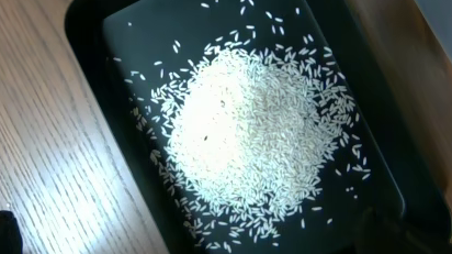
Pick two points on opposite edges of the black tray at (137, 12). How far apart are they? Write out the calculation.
Real span ≈ 19.5 cm
Opposite edges: (137, 183), (376, 65)
Span in pixels = √((376 - 137)² + (183 - 65)²) = 267 px
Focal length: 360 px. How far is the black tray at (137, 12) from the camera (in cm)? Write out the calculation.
Depth = focal length × real span / span in pixels = 360 × 19.5 / 267 = 26.3 cm
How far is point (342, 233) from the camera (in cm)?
27.9
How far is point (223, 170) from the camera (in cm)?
28.4
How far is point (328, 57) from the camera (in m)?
0.279
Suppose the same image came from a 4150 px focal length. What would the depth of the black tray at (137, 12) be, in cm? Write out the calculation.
Depth = focal length × real span / span in pixels = 4150 × 19.5 / 267 = 303.1 cm
